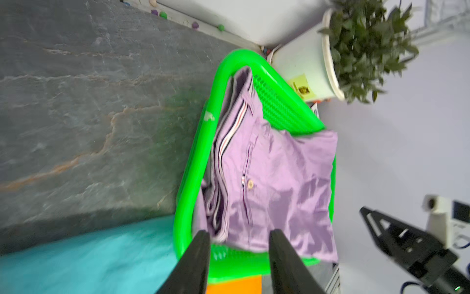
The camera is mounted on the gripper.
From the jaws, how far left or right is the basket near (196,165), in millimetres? Roughly 38 millimetres left for the basket near (196,165).
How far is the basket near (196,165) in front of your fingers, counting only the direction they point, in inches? 2.9 inches.
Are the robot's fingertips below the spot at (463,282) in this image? No.
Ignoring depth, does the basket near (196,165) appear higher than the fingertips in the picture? Yes.
